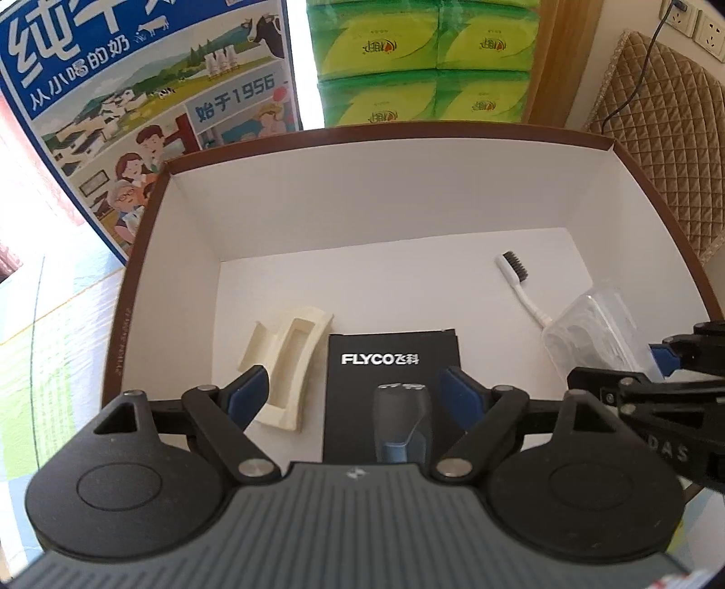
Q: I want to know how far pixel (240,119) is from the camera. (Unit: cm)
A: Close to 26.0 cm.
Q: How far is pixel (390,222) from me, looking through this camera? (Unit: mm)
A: Close to 267 mm.
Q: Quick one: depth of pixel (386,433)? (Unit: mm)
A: Pixel (386,433) sits about 170 mm away.
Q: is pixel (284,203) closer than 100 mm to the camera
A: no
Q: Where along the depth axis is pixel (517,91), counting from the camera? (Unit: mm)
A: Maybe 335 mm.
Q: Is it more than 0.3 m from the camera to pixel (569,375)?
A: no
